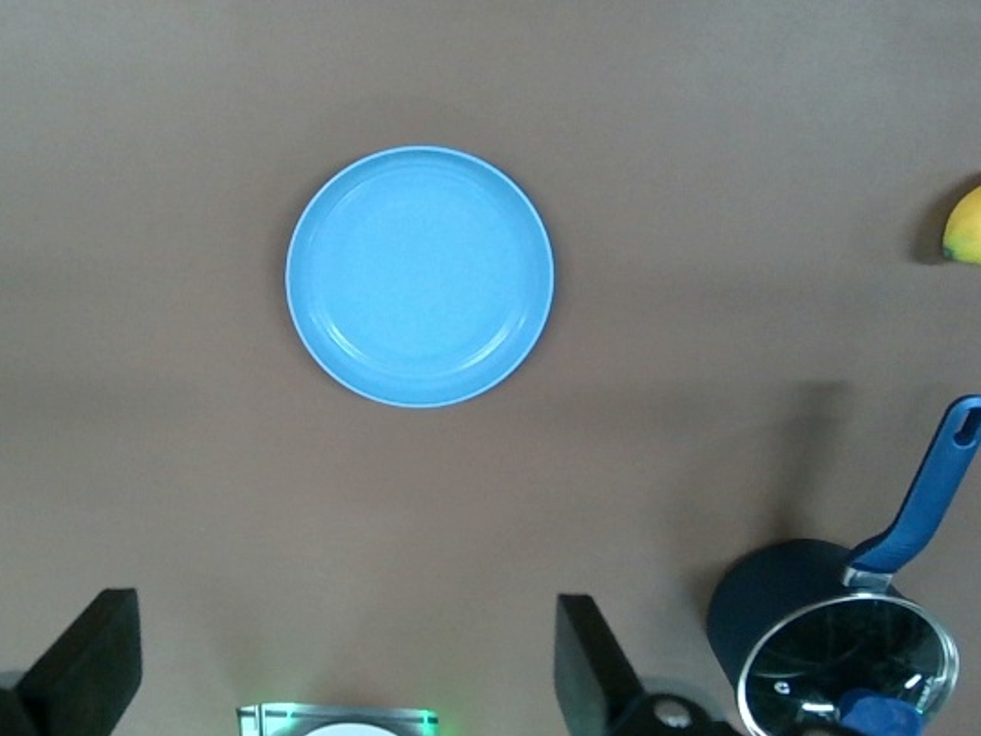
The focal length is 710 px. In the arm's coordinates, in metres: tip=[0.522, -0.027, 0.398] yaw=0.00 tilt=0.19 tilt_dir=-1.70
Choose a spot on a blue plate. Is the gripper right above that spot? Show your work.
Blue plate: pixel (419, 260)
Where the gripper would land: (394, 277)
Error right in the picture ~ 0.019 m
Error up in the picture ~ 0.013 m
Picture right, in the arm's axes = (cos(yaw), sin(yaw)) = (cos(0.00), sin(0.00)) = (1.000, 0.000)
Picture up, in the arm's axes = (-sin(yaw), cos(yaw)) = (0.000, 1.000)
Move = error right * picture right + error up * picture up = 0.019 * (1.000, 0.000) + 0.013 * (0.000, 1.000) = (0.019, 0.013) m
Target = tip + move = (0.522, -0.027) + (0.019, 0.013) = (0.541, -0.014) m
Length of the move = sqrt(0.019**2 + 0.013**2) = 0.023 m
Lined up (within 0.02 m)? 0.023 >= 0.02, so no
